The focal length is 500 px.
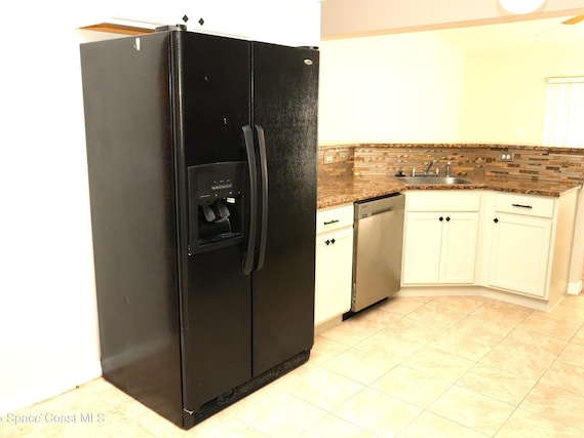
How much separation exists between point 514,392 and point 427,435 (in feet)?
2.24

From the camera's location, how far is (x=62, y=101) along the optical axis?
2412 millimetres

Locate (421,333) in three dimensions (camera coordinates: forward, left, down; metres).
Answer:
(3.36, -0.87, 0.77)

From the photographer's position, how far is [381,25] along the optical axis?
3678 millimetres

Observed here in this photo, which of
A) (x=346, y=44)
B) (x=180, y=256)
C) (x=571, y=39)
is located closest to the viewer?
(x=180, y=256)

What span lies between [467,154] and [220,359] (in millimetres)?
3005

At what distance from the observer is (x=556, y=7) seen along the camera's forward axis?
294cm

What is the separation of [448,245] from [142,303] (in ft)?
8.21

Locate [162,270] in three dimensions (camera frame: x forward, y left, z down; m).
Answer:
(2.23, 0.57, 0.23)

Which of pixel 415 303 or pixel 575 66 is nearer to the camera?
pixel 415 303

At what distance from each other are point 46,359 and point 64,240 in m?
0.60

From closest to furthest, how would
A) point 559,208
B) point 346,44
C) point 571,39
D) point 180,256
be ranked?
point 180,256 → point 559,208 → point 346,44 → point 571,39

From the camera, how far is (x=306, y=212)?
8.98 feet

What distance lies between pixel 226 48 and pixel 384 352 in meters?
2.00

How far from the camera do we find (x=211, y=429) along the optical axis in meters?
2.32

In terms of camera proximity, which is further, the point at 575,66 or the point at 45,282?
the point at 575,66

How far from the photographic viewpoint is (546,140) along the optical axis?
24.7 ft

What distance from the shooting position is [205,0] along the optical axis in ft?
8.79

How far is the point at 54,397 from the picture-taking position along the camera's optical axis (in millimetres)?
2559

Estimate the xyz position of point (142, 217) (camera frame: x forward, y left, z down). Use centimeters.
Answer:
(228, 68, 0)

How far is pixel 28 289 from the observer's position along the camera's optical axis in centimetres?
241

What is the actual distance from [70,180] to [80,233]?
277 mm

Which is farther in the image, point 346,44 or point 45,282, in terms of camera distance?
point 346,44
